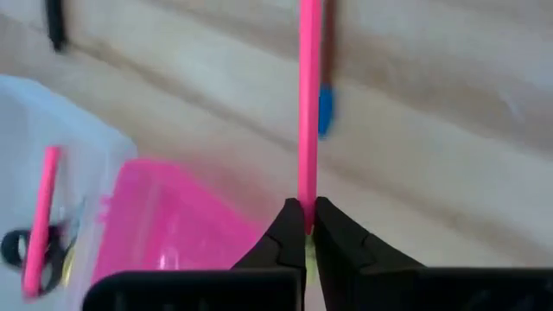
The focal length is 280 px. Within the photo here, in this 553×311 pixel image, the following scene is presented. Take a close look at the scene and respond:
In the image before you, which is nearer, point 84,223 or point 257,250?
point 257,250

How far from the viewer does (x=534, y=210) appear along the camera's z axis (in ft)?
0.417

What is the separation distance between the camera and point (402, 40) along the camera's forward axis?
0.433ft

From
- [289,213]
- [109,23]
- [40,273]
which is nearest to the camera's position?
[289,213]

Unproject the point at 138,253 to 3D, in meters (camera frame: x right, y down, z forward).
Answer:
(-0.105, 0.071, 0.209)

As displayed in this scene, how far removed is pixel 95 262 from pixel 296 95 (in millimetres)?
209

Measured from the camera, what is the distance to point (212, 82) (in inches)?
6.73

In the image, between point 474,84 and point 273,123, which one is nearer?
point 474,84

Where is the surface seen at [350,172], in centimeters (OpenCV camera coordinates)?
(3.9, 0.8, 15.3)

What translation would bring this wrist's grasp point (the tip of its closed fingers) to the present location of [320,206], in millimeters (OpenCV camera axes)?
(4, -3, -15)

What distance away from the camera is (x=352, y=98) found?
0.145m

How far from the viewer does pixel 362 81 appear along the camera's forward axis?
14.2cm

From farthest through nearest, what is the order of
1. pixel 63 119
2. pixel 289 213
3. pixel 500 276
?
pixel 63 119, pixel 289 213, pixel 500 276

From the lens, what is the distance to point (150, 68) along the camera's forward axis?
18.5cm

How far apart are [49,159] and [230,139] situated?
16.1cm

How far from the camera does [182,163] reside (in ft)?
0.626

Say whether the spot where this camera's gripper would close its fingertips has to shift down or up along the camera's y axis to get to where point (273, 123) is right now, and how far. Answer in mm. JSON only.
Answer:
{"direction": "up", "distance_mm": 39}

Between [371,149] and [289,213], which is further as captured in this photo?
[371,149]

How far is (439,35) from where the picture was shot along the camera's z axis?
126mm

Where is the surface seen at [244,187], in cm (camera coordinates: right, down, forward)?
(-2.2, 1.8, 17.7)

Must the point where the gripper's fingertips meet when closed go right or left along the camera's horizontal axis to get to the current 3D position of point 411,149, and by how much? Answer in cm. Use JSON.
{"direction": "right", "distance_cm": 5.7}

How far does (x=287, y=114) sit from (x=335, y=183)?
0.155 feet

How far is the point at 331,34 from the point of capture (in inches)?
5.57

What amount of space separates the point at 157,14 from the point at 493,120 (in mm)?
195

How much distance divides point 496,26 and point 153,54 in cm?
18.6

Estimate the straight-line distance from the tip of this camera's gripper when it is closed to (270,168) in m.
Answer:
0.063

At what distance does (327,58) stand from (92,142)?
18.6 centimetres
